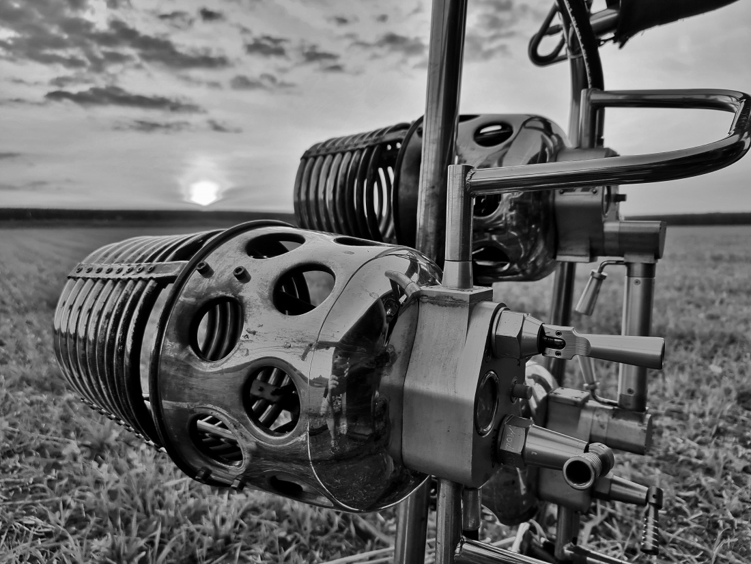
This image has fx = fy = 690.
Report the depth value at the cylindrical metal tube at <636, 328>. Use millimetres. 971 mm.
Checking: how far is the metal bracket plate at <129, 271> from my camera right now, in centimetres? 76.4 cm.
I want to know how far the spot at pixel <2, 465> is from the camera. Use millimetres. 1260 mm.
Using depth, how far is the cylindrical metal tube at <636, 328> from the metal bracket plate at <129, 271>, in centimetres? 68.0 cm.
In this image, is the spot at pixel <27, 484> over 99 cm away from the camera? Yes.
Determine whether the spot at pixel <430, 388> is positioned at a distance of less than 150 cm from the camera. Yes.
